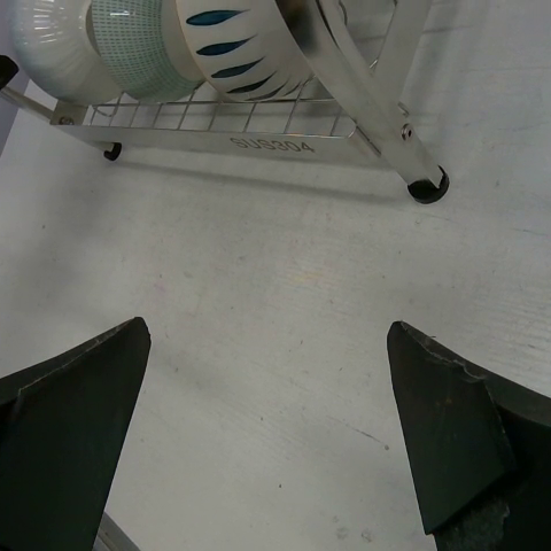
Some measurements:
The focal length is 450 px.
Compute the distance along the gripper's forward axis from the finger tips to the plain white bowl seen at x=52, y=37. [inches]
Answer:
Approx. 11.7 inches.
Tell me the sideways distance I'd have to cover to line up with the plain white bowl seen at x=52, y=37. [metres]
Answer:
Maybe 0.185 metres left.
